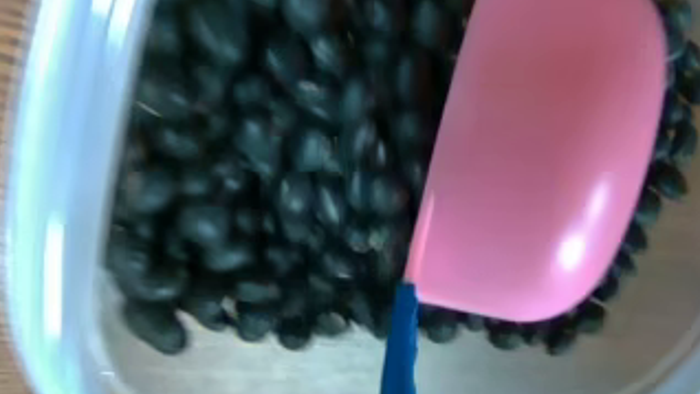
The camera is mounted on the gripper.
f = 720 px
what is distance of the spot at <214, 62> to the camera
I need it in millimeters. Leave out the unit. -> 110
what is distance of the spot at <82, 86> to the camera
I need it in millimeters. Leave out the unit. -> 82
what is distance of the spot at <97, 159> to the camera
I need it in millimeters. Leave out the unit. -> 87
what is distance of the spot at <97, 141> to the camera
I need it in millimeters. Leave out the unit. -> 86
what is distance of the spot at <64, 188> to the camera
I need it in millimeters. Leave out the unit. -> 85
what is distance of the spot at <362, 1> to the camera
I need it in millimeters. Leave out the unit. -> 125
